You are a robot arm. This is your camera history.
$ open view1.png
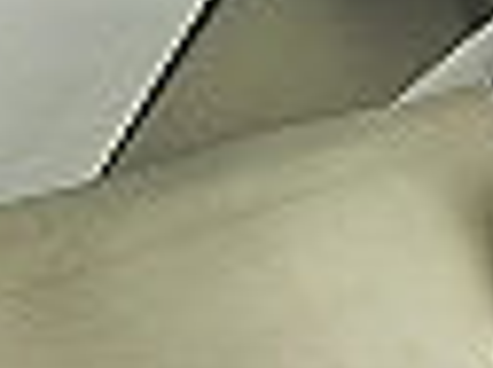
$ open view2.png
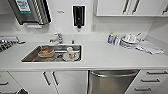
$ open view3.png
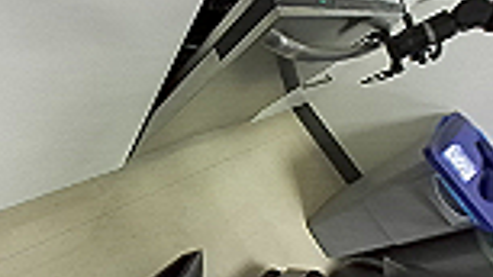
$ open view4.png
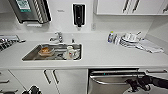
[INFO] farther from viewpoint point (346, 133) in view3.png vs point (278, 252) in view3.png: point (346, 133) in view3.png
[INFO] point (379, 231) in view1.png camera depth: 1.37m
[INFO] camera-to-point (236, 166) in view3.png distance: 1.33m
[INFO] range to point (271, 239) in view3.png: 1.22m
